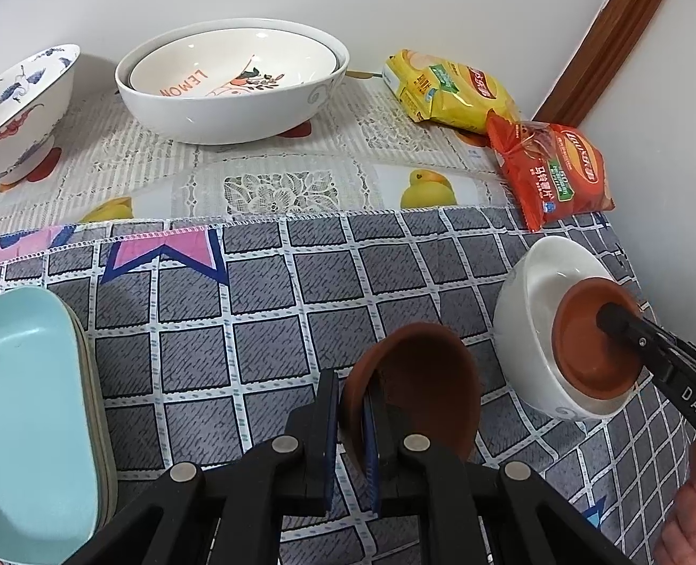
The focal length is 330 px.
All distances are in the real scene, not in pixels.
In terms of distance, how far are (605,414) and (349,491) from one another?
5.94 inches

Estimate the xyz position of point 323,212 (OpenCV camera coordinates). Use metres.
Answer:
(-0.017, -0.048, 0.221)

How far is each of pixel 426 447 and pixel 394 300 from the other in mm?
132

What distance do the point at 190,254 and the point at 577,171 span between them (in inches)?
14.24

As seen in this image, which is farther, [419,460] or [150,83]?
[150,83]

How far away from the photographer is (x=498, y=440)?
6.64 inches

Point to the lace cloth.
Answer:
(273,183)

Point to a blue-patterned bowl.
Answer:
(1, 108)

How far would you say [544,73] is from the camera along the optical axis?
0.403 metres

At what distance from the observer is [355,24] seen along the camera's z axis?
11.87 inches

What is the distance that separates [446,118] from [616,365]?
0.913 feet

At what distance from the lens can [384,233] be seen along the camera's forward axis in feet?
0.731

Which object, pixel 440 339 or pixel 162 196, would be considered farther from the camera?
pixel 162 196

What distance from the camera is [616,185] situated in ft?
1.324

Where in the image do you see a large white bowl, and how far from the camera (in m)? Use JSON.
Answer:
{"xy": [225, 103], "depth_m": 0.169}

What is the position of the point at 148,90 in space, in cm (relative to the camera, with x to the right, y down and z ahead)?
(-17.1, -16.8, 20.9)

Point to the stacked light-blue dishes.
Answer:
(6, 422)

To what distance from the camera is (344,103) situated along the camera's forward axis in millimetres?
305

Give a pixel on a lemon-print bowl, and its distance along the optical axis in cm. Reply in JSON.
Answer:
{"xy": [230, 71], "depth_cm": 27.2}

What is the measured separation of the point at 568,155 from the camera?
10.55 inches

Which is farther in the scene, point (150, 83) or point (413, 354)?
point (150, 83)

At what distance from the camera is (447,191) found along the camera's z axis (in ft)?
0.848
